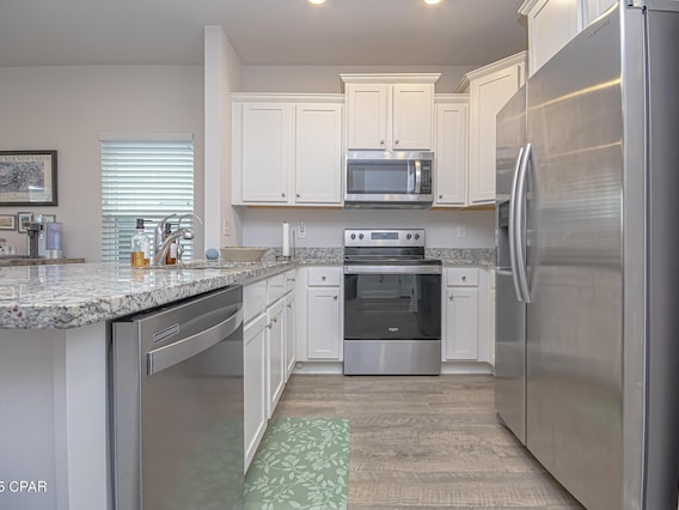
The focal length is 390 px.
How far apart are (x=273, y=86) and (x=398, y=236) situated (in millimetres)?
1787

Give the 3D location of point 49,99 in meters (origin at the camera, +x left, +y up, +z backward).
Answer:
(2.71, 1.45, -3.69)

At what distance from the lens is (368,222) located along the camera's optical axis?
3.55m

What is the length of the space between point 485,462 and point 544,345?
0.64 metres

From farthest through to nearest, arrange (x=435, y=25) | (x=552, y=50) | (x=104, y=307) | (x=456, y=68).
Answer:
(x=456, y=68) → (x=435, y=25) → (x=552, y=50) → (x=104, y=307)

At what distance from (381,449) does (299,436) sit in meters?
0.43

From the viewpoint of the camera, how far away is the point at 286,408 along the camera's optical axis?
2380 millimetres

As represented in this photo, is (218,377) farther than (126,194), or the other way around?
(126,194)

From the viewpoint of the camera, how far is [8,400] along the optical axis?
0.60 m

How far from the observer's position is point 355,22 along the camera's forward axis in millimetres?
2854

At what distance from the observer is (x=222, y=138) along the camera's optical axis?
119 inches

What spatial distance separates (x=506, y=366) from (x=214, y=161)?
241cm

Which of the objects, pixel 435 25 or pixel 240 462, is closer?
pixel 240 462

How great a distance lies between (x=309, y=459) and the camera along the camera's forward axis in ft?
5.96

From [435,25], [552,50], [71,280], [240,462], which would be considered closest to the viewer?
[71,280]

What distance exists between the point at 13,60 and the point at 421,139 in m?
3.71

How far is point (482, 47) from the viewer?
10.6 feet

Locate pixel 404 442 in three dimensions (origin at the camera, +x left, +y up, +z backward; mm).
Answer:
(-328, -942, -1969)

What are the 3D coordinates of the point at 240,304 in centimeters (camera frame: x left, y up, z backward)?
(32, -16, -128)

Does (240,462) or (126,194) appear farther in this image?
(126,194)

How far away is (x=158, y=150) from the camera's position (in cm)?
369

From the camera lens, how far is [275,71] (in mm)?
3597

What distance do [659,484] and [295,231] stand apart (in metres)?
2.95
